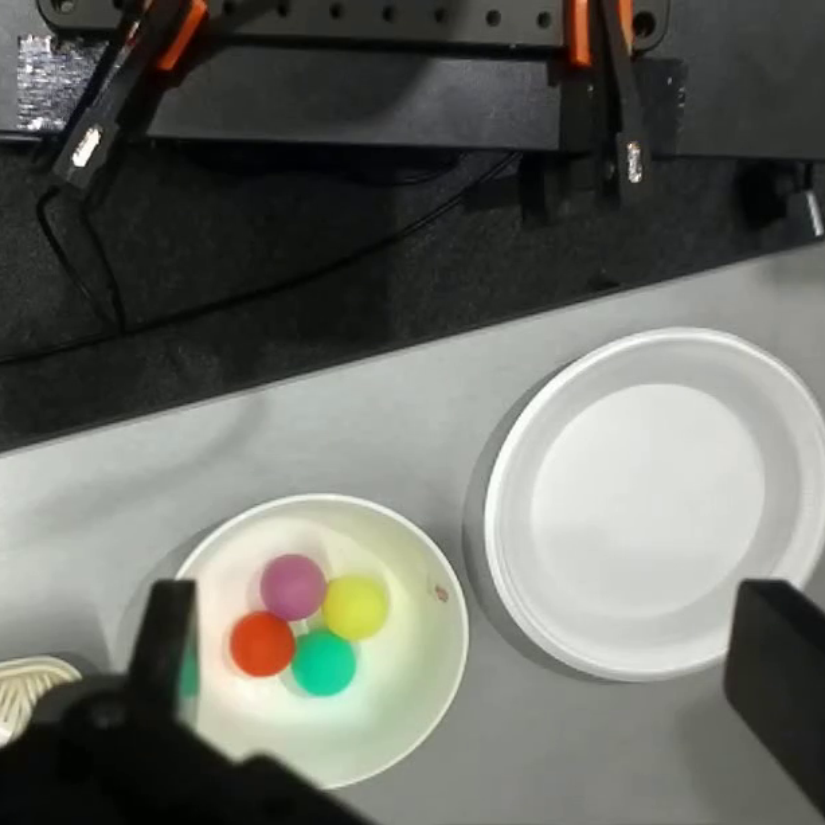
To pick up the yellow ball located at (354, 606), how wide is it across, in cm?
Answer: 3.9 cm
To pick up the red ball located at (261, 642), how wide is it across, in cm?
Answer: 4.1 cm
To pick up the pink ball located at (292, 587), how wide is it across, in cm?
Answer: 4.1 cm
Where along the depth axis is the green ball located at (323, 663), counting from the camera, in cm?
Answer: 60.3 cm
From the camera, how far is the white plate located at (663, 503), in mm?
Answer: 630 mm
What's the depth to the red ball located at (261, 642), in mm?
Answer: 601 mm
